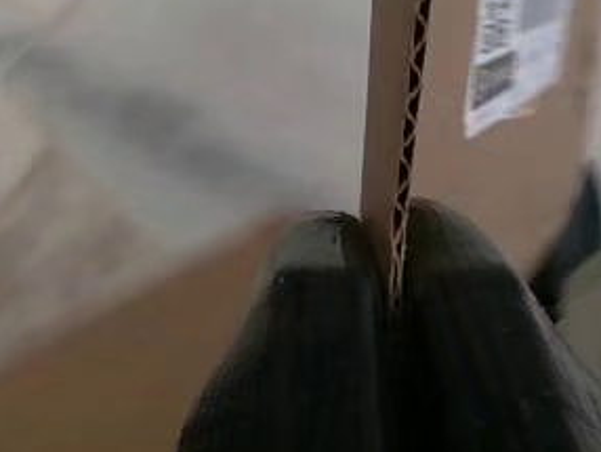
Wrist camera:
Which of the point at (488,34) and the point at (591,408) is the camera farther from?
the point at (488,34)
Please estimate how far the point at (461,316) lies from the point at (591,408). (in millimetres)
12 mm
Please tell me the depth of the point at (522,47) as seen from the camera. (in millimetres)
160 mm
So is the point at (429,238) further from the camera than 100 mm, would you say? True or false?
false
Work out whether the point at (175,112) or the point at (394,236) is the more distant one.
the point at (175,112)
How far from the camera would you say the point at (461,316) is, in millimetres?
70 mm
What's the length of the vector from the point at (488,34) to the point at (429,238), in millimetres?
74 mm
